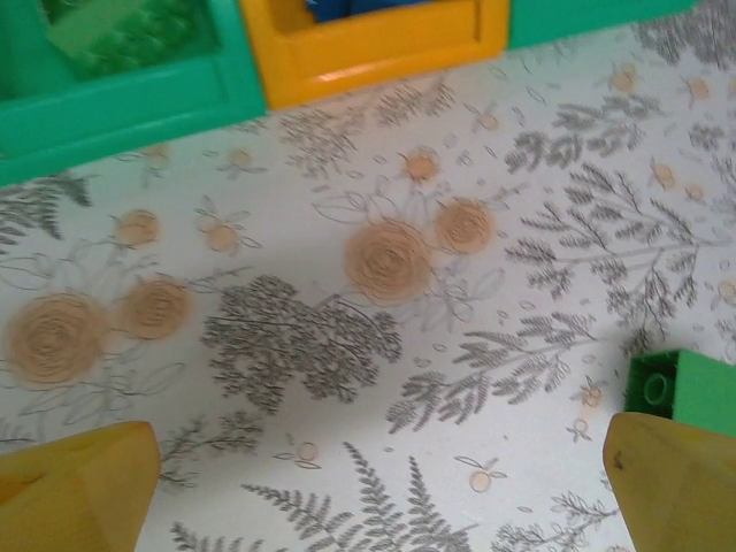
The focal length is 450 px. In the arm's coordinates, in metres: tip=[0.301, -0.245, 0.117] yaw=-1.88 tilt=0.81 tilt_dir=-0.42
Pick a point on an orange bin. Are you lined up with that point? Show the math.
Orange bin: pixel (311, 60)
Where the gripper would land if lowered vertically: (351, 439)
Offset right in the image ~ -0.022 m
Offset up in the image ~ 0.155 m
Image right, in the arm's axes = (cos(yaw), sin(yaw)) = (cos(-1.88), sin(-1.88)) = (-0.304, -0.953)
Image up, in the arm's axes = (-sin(yaw), cos(yaw)) = (0.953, -0.304)
Move = offset right * image right + offset up * image up = -0.022 * (-0.304, -0.953) + 0.155 * (0.953, -0.304) = (0.154, -0.026) m
Goal = tip + move = (0.301, -0.245) + (0.154, -0.026) = (0.455, -0.271) m
Distance to move = sqrt(0.154**2 + (-0.026)**2) = 0.156 m
Lined up (within 0.02 m)? 0.156 >= 0.02, so no
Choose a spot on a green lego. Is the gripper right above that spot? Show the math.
Green lego: pixel (681, 385)
Where the gripper would land if lowered vertically: (351, 439)
Offset right in the image ~ 0.127 m
Offset up in the image ~ 0.019 m
Image right, in the arm's axes = (cos(yaw), sin(yaw)) = (cos(-1.88), sin(-1.88)) = (-0.304, -0.953)
Image up, in the arm's axes = (-sin(yaw), cos(yaw)) = (0.953, -0.304)
Move = offset right * image right + offset up * image up = 0.127 * (-0.304, -0.953) + 0.019 * (0.953, -0.304) = (-0.021, -0.127) m
Goal = tip + move = (0.301, -0.245) + (-0.021, -0.127) = (0.280, -0.372) m
Distance to move = sqrt((-0.021)**2 + (-0.127)**2) = 0.129 m
Lined up (within 0.02 m)? 0.129 >= 0.02, so no
